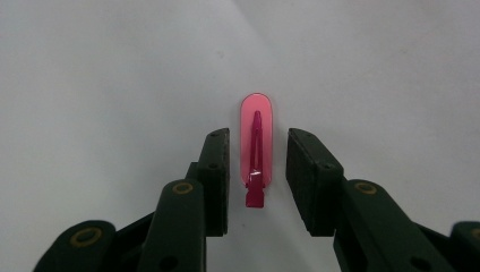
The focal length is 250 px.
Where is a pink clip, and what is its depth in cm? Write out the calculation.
Pixel: (255, 129)
Edge pixels: (256, 94), (256, 206)
Apparent size = 206 − 94 = 112 px
Actual size ≈ 5.2 cm
Distance from the camera = focal length × actual size / apparent size = 250 × 5.2 / 112 = 11.6 cm
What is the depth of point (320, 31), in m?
0.12
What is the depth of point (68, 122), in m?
0.13
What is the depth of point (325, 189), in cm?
7.3
